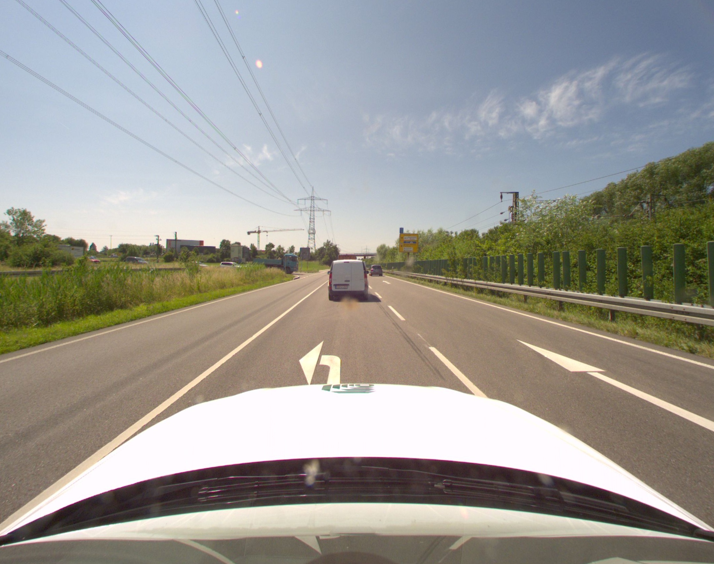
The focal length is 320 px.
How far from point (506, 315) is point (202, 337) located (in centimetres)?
830

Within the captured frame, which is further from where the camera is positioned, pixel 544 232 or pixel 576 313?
pixel 544 232

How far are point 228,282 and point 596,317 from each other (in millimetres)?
20227

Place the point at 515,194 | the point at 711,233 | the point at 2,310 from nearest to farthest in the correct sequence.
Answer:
1. the point at 2,310
2. the point at 711,233
3. the point at 515,194

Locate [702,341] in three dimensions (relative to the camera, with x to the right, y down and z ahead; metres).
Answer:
(6.32, 1.05, 6.25)

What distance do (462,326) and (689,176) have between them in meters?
56.9

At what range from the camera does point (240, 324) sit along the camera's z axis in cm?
861

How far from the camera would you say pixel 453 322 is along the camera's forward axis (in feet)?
28.1

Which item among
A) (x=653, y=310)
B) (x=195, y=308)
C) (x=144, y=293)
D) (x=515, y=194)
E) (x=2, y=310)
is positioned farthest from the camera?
(x=515, y=194)

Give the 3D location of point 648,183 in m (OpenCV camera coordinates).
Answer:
(44.76, -15.05, 50.57)

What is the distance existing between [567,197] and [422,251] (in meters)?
24.2

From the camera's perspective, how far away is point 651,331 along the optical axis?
7.02 meters

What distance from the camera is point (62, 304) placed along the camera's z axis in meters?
8.94

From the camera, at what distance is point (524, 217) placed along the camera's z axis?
57.9ft

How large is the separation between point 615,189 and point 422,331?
71.9 metres

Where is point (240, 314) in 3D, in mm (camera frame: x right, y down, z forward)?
(-3797, 1017, 10295)

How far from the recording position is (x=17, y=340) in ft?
20.8

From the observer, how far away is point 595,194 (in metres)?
61.2

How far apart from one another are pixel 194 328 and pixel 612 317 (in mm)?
10663

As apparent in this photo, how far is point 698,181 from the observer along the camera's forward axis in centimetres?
4304

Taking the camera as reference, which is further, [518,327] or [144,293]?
[144,293]

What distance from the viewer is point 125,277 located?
11551mm

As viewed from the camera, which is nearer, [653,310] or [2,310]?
[653,310]
